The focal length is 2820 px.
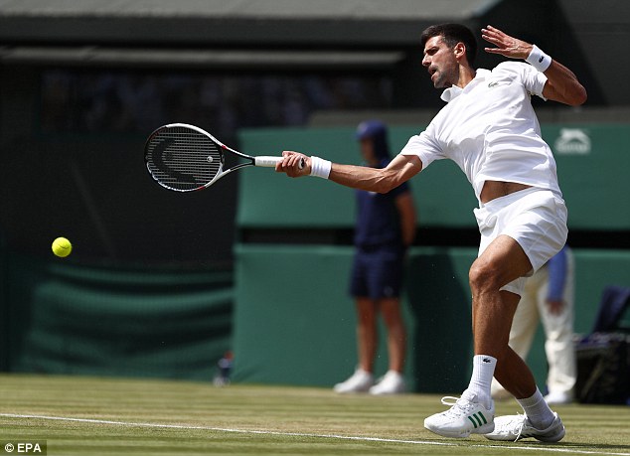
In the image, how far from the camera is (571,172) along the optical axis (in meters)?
23.2

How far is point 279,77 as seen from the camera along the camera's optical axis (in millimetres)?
32031

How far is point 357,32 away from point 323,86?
12.6 feet

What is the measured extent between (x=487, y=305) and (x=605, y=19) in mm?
16594

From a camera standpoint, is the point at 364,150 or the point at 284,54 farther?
the point at 284,54

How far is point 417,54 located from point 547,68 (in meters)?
16.0

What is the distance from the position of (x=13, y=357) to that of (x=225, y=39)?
3.96 m

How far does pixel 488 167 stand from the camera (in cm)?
1356

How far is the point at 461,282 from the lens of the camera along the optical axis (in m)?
23.7

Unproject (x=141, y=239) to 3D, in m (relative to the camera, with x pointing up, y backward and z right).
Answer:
(-0.12, -29.53, -1.81)

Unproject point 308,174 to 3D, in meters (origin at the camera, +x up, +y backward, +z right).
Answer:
(0.26, -13.92, -0.03)

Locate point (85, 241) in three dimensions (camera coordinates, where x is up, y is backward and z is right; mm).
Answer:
(-146, -29656, -2405)

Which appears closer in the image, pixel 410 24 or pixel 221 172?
pixel 221 172

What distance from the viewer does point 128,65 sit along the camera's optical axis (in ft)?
105

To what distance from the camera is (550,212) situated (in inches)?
522

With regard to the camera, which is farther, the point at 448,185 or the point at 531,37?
the point at 531,37

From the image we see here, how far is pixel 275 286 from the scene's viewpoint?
25516mm

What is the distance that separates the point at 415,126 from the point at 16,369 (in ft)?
17.8

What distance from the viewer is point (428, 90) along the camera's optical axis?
29375 mm

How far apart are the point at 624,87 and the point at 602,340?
7.85 meters

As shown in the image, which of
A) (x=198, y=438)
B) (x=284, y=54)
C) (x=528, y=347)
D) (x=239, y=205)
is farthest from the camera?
(x=284, y=54)

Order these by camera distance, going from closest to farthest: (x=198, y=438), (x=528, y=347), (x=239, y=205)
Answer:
(x=198, y=438) < (x=528, y=347) < (x=239, y=205)

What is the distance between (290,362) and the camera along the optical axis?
83.1ft
